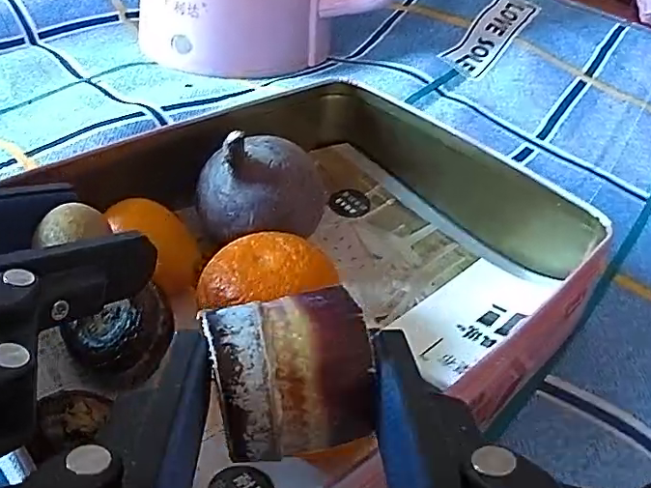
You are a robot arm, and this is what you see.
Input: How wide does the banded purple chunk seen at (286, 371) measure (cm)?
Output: approximately 3.0 cm
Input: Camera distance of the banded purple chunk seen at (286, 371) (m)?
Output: approximately 0.108 m
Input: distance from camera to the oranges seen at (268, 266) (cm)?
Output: approximately 18.0 cm
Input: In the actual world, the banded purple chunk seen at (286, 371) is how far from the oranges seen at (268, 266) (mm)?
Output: approximately 73 mm
